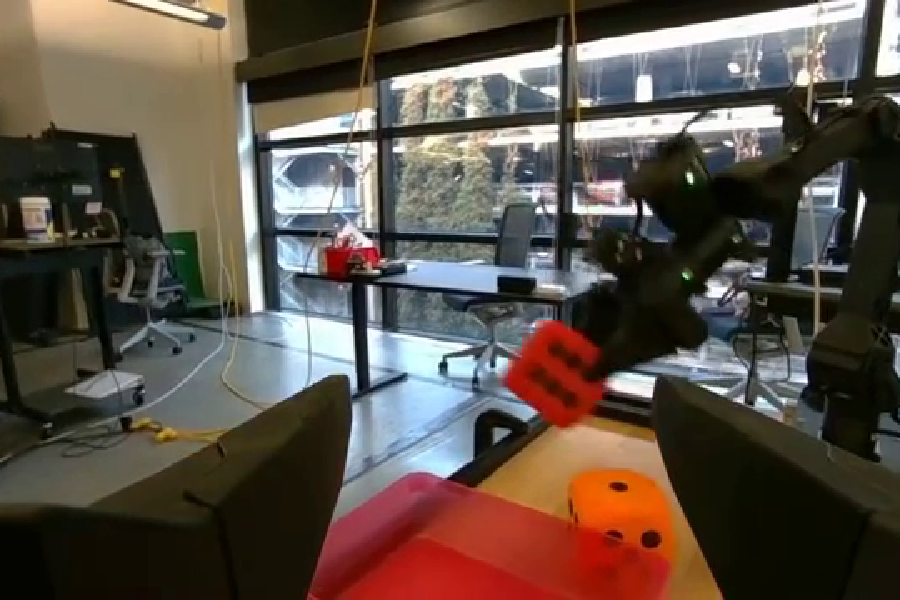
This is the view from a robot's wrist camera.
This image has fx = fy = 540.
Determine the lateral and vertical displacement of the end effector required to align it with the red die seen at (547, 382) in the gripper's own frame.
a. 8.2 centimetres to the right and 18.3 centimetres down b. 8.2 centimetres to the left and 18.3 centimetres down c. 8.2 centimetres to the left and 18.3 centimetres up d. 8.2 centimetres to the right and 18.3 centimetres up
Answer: a
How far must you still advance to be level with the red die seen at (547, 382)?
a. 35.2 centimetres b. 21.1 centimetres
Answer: a
